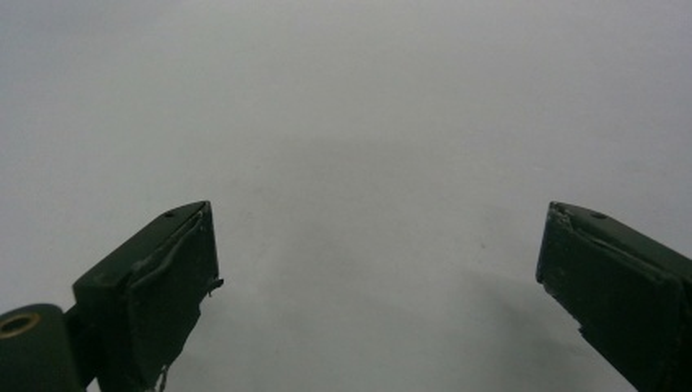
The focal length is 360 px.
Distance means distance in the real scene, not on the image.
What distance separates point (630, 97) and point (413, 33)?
10.8cm

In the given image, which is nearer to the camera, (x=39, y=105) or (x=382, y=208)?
(x=382, y=208)

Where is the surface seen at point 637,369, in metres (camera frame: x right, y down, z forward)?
(0.055, 0.033, 0.066)

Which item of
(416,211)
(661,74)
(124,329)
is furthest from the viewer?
(661,74)

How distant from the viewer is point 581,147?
14.5 cm

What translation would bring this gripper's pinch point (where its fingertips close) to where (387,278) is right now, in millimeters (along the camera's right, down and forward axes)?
(5, 19, 7)

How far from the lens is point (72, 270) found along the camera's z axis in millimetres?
126

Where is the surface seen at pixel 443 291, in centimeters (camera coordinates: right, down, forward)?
(3.2, 3.1, 11.6)

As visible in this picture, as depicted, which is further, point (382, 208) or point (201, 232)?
point (382, 208)

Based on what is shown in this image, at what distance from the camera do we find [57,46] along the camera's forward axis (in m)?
0.209

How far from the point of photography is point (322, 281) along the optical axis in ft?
0.393

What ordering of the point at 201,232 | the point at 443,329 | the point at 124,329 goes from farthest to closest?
the point at 443,329 > the point at 201,232 > the point at 124,329

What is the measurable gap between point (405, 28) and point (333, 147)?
95 mm

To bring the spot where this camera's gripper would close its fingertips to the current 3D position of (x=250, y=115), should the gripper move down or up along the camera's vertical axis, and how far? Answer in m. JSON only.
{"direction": "up", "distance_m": 0.046}

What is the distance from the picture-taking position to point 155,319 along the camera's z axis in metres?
0.066

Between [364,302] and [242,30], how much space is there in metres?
0.174

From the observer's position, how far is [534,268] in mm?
120

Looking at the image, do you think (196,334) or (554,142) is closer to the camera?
(196,334)

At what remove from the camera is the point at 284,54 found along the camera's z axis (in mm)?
190

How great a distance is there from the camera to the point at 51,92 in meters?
0.185

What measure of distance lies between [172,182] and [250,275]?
2.20 inches

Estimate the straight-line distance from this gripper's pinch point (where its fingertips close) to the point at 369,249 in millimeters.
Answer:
16

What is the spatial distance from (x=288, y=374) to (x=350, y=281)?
3.4 centimetres

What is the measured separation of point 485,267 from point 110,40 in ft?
0.787

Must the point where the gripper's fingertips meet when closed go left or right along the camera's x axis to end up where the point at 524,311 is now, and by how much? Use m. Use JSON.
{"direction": "right", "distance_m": 0.048}

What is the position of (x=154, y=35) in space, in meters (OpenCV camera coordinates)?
(-0.114, -0.097, 0.210)

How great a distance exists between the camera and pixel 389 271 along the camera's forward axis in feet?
0.395
